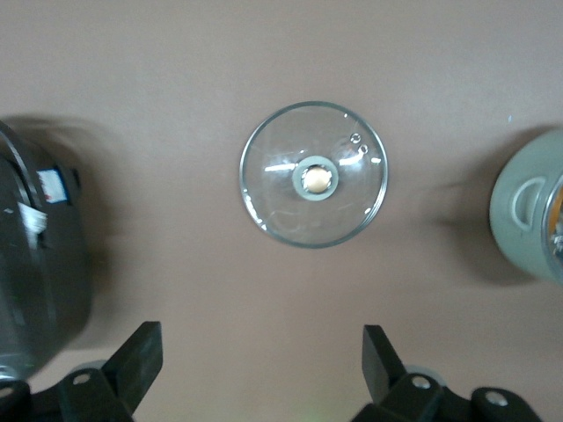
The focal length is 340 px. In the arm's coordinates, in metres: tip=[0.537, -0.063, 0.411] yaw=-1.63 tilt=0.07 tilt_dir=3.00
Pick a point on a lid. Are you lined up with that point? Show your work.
Lid: at (313, 163)
Where the gripper would land: (279, 212)
Gap right in the image ≈ 0.057 m
Gap up in the image ≈ 0.082 m
Image right, in the arm's axes = (cos(yaw), sin(yaw)) = (cos(-1.63), sin(-1.63)) = (-0.059, -0.998)
Image up, in the arm's axes = (-sin(yaw), cos(yaw)) = (0.998, -0.059)
Move = gap right × image right + gap up × image up = 0.057 × (-0.059, -0.998) + 0.082 × (0.998, -0.059) = (0.078, -0.062) m
Goal = tip + move = (0.537, -0.063) + (0.078, -0.062) = (0.615, -0.125) m
Length of the move = √(0.078² + (-0.062)²) = 0.100 m
Lined up (within 0.02 m)? 0.100 ≥ 0.02, so no
